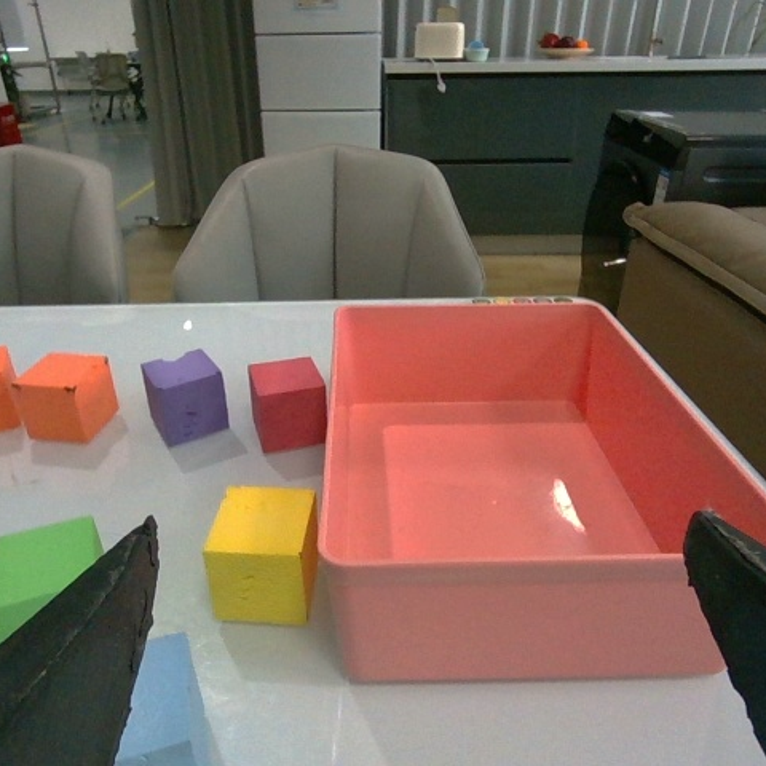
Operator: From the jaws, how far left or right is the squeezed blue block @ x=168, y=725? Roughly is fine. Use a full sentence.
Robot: The sideways correction needed to align the end effector with the squeezed blue block @ x=168, y=725 is 9 centimeters to the left.
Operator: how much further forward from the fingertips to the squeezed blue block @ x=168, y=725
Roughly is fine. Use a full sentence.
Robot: Depth-wise, along the approach, the squeezed blue block @ x=168, y=725 lies in front of the fingers by 9 centimeters.
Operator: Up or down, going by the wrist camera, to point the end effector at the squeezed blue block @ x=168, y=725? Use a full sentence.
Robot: In the camera picture, the jaws need to travel toward the squeezed blue block @ x=168, y=725 by going down.
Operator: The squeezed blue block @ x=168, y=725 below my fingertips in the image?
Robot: Yes.
